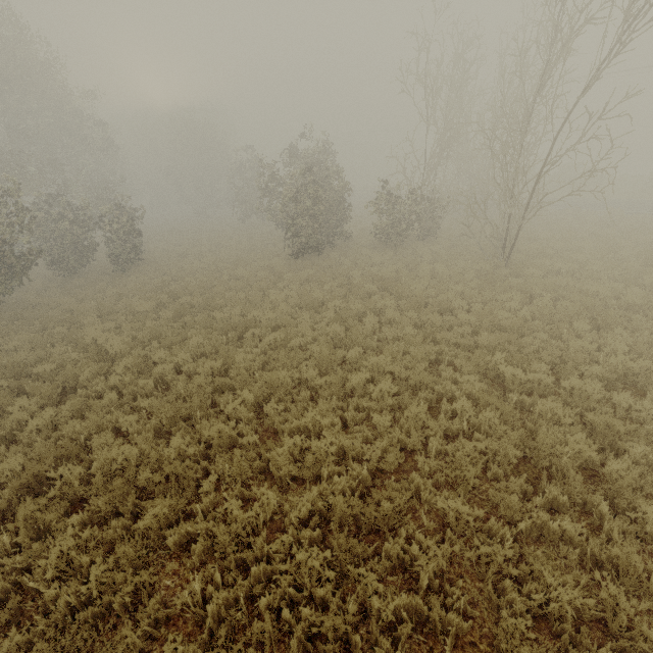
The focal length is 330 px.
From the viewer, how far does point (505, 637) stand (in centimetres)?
350

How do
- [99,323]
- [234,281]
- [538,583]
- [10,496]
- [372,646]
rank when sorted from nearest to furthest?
[372,646] → [538,583] → [10,496] → [99,323] → [234,281]

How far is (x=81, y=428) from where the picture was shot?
7051 millimetres

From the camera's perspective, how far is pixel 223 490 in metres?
5.68

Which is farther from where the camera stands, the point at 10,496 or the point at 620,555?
the point at 10,496

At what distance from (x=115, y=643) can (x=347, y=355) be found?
656 centimetres

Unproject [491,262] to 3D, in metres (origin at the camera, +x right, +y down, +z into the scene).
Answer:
(7.48, -2.89, 14.81)

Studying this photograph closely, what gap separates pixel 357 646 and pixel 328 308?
391 inches

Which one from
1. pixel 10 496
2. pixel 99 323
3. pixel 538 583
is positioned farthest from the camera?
pixel 99 323

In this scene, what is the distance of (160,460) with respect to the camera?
6.11m

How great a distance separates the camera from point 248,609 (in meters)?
4.09

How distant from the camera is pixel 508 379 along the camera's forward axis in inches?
280

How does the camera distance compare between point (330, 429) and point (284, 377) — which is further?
point (284, 377)

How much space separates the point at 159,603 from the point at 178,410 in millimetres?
3636

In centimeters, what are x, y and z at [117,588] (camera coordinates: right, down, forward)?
(-271, 340, 424)

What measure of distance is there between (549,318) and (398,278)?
6186mm

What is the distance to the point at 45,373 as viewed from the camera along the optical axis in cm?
932

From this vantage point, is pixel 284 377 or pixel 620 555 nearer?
pixel 620 555

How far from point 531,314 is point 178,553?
35.8 feet

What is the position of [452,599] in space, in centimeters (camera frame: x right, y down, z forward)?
(153, 332, 397)

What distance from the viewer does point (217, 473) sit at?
19.6ft

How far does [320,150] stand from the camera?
21203mm

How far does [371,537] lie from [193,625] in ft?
8.15
